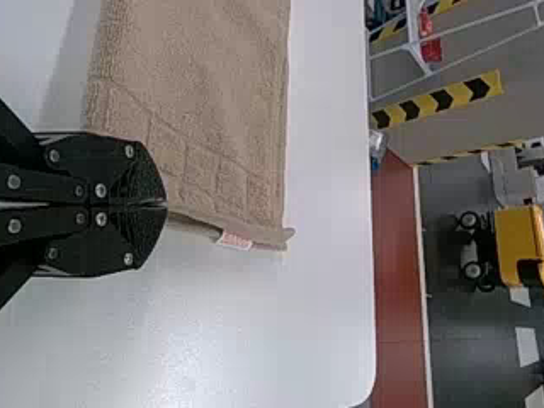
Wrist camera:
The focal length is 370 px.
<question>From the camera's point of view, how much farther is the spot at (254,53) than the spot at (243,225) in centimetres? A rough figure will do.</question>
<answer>6 centimetres.</answer>
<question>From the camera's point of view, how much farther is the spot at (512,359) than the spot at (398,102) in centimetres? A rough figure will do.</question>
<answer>250 centimetres.</answer>
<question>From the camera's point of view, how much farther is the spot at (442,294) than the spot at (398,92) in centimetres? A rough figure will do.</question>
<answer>87 centimetres.</answer>
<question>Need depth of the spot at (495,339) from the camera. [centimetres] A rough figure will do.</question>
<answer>420 centimetres.</answer>
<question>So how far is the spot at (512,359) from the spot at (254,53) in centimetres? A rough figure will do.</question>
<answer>584 centimetres.</answer>
